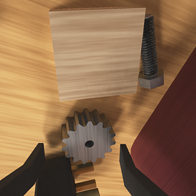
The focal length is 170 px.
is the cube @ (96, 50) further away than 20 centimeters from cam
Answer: Nope.
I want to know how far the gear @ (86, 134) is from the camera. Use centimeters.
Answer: That's 11.9 centimeters.
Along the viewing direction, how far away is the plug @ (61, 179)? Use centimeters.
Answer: Around 12.2 centimeters.
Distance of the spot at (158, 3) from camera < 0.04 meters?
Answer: Nope.
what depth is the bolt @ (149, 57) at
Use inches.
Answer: It's roughly 4.2 inches from the lens.
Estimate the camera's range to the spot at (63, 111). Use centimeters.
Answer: 12.6 centimeters.
